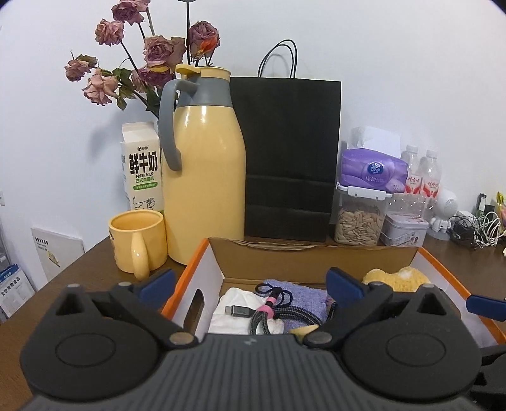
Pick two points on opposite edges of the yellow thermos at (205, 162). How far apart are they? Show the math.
Physical span ≈ 13.1 cm
Endpoints: (161, 165), (245, 160)
Apparent span = √((245 − 161)² + (165 − 160)²) = 84 px
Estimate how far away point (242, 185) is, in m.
0.375
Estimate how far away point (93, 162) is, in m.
0.620
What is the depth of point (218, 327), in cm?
22.7
